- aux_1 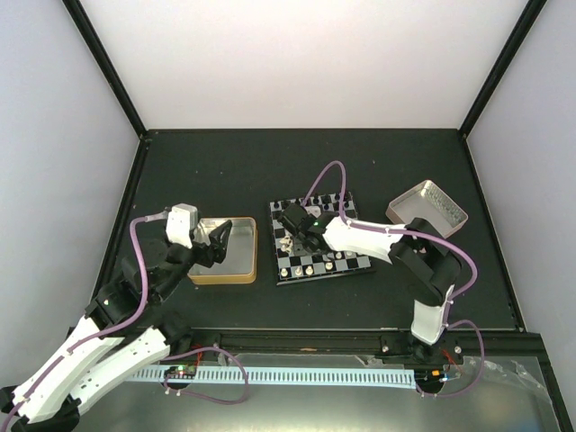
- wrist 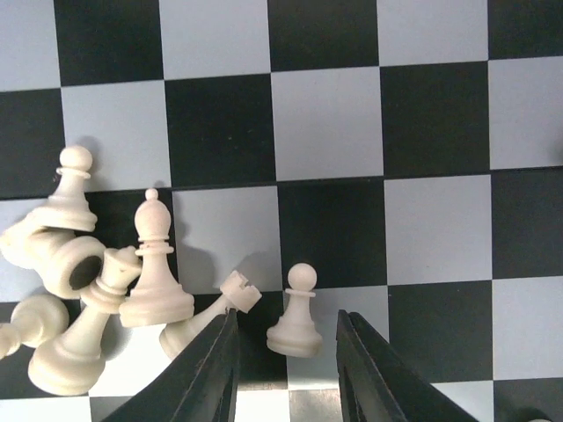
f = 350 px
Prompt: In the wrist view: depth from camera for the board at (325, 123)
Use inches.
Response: ~4.0 inches

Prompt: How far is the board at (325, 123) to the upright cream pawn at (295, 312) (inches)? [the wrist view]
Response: ~2.2 inches

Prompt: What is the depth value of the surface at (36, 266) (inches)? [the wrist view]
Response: ~3.8 inches

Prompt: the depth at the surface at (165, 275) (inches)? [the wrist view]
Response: ~3.7 inches

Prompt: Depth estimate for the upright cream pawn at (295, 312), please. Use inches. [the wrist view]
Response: ~3.8 inches

